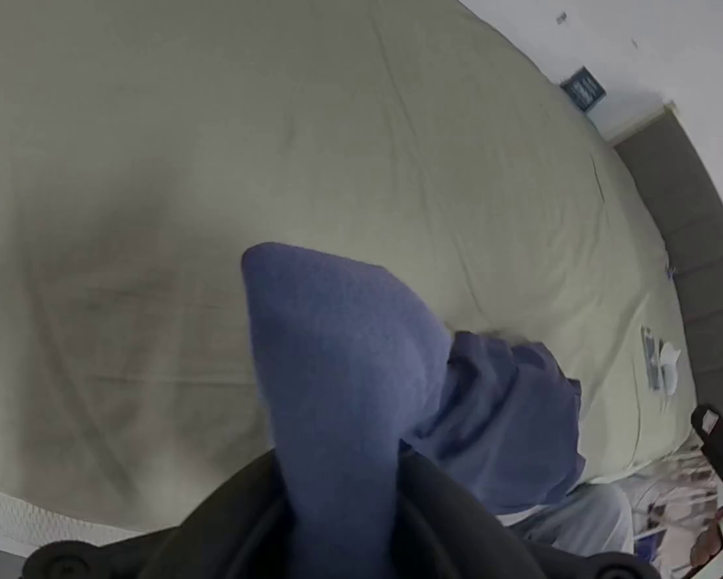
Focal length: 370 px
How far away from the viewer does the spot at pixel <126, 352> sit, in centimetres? About 18.7 centimetres from the camera.
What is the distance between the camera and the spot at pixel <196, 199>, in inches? Maybe 9.4 inches.
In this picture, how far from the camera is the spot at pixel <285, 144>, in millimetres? 295 millimetres, roughly.
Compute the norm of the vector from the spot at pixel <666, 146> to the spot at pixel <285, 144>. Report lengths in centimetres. Straight line: 143.8 centimetres.
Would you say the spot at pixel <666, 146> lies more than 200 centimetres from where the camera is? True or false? false
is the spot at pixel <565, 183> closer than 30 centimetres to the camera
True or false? false
